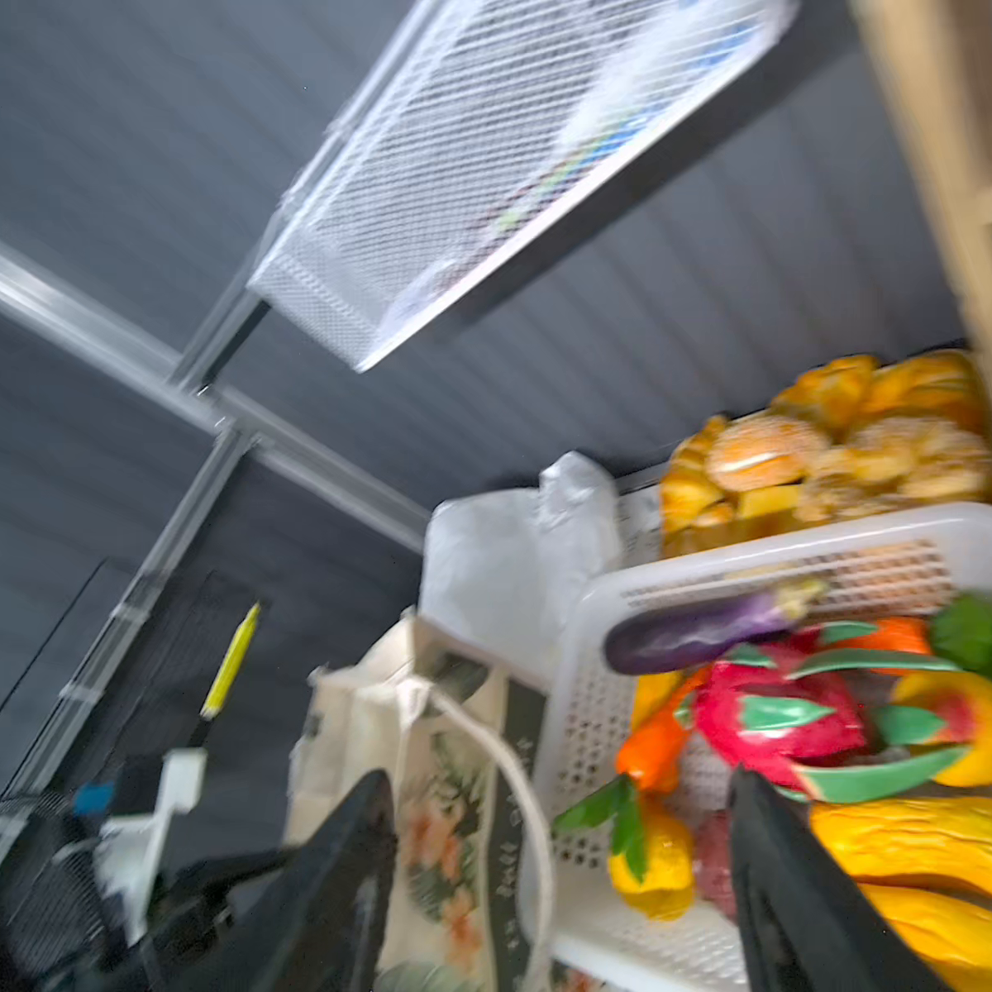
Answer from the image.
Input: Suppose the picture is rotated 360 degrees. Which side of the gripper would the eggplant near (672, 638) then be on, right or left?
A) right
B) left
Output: A
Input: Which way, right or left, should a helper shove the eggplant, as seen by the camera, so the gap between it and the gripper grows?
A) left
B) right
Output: B
